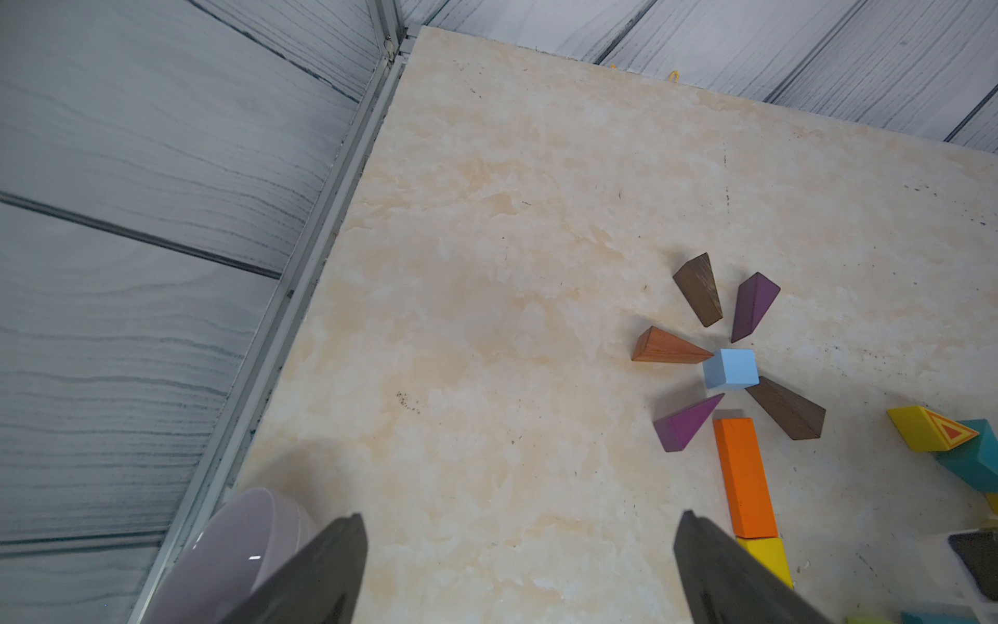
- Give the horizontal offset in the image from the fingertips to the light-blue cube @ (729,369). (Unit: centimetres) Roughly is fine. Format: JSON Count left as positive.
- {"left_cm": -19}
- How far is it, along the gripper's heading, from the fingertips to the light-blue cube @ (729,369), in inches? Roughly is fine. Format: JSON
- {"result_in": 8}
